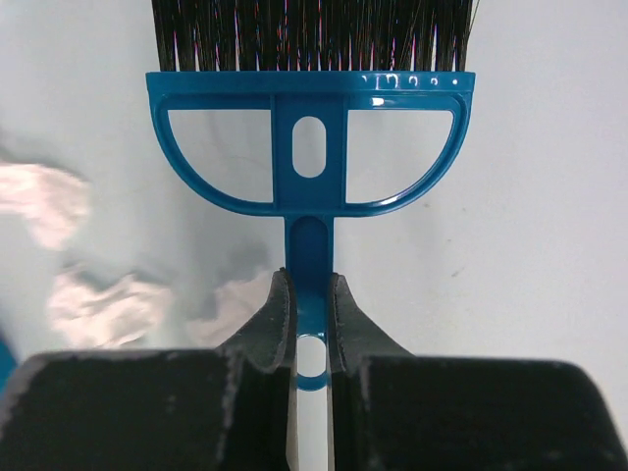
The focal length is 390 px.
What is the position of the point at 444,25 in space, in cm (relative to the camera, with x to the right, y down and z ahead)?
(3.9, -6.6, 11.8)

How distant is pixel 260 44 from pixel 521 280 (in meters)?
0.21

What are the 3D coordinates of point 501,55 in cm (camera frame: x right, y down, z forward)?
(11.1, -11.1, 23.1)

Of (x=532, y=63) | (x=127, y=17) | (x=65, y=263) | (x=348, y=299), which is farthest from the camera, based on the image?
(x=65, y=263)

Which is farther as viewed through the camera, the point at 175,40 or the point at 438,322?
the point at 438,322

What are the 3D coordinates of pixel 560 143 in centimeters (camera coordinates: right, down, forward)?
(14.9, -5.8, 23.3)

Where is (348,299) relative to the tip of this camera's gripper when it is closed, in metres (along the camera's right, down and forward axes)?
(0.010, 0.001, -0.036)

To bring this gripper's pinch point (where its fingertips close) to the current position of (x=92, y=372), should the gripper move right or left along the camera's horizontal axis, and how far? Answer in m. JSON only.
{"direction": "left", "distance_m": 0.019}

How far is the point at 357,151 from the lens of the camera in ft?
0.81

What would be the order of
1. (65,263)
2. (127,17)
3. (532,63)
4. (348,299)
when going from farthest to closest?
(65,263) > (127,17) > (532,63) > (348,299)

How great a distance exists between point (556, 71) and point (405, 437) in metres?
0.27

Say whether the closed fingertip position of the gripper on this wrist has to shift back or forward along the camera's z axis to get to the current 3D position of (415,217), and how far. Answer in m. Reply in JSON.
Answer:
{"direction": "forward", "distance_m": 0.097}

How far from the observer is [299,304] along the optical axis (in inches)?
4.27

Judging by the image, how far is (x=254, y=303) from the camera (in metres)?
0.26

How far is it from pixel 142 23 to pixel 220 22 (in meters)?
0.17

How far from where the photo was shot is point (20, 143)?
0.27 meters

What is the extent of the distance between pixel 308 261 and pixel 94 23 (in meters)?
0.24

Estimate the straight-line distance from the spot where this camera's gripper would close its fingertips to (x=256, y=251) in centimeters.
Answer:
11.7

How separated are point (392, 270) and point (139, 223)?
175 mm

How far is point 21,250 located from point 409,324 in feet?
0.92

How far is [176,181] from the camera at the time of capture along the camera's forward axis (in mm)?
259

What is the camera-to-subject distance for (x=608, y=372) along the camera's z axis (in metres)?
0.25

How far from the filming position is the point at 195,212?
26.0 cm

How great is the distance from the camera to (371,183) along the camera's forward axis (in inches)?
9.72

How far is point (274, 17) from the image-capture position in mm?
116

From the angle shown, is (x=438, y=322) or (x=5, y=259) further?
(x=5, y=259)
